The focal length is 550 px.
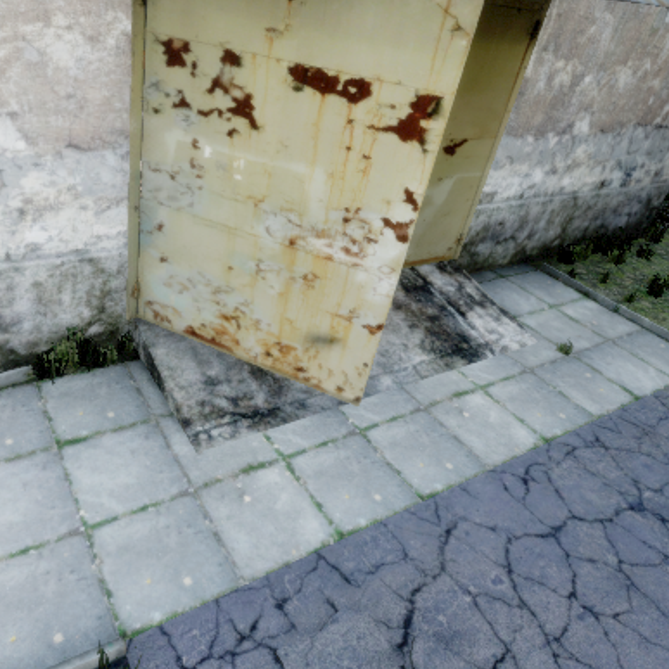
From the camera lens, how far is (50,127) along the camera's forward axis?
4.62 metres

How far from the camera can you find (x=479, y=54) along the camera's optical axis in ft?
24.1

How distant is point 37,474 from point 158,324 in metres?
2.15

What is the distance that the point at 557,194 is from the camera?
10.5 m

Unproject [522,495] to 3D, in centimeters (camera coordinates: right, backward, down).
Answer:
(184, -614, 159)

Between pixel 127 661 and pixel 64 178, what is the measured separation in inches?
162

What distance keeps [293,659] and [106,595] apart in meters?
1.46

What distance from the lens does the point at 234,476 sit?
5395 mm

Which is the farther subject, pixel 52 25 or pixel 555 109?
pixel 555 109

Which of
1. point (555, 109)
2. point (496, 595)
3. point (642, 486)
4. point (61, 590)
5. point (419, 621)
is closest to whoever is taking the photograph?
point (61, 590)

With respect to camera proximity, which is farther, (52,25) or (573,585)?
(573,585)

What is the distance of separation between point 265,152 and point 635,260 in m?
10.1

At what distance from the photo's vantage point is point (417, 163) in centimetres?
457

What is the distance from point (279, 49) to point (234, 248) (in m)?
1.93

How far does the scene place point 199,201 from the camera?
5.35 meters

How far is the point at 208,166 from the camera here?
5.13 metres

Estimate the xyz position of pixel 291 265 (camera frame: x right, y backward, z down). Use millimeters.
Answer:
(-452, -5394, -698)

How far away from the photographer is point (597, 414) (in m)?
7.61

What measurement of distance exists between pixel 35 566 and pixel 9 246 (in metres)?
2.93

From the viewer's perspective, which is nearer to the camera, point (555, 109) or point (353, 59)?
point (353, 59)

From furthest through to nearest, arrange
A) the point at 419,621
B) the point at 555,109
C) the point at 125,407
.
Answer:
1. the point at 555,109
2. the point at 125,407
3. the point at 419,621

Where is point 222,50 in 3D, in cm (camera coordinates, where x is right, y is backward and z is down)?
(-99, -454, -248)

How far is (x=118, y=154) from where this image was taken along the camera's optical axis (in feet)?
16.9
